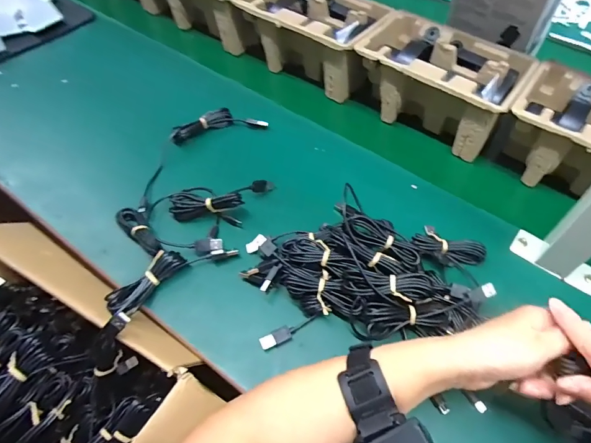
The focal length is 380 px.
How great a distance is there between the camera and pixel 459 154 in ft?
1.760

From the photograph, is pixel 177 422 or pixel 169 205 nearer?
pixel 177 422

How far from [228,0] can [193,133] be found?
232 mm

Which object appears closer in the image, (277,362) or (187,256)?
(277,362)

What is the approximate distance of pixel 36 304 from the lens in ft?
1.836

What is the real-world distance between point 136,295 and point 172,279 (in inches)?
1.53

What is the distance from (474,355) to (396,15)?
506 millimetres

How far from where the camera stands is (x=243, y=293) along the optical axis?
1.455 ft

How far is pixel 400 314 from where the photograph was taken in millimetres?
373

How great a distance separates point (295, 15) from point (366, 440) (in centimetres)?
56.6

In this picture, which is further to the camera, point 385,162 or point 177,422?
point 385,162

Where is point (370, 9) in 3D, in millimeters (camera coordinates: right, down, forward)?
(121, -334, 590)

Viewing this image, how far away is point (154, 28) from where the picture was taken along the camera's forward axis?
0.786 m

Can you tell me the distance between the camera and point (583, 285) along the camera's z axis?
0.403 m

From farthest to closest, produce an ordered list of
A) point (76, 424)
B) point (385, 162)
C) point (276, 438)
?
1. point (385, 162)
2. point (76, 424)
3. point (276, 438)

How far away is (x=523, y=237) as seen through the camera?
1.455 ft

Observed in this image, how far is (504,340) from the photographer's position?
275 millimetres

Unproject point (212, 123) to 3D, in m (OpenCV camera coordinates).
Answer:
(-0.118, -0.144, 0.576)

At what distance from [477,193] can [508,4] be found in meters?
0.312

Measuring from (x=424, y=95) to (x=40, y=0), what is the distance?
0.726 m

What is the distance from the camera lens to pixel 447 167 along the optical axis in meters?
0.556

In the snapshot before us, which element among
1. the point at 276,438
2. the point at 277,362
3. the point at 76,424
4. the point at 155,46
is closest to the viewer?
the point at 276,438

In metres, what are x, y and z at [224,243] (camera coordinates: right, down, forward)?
(-0.083, 0.027, 0.466)
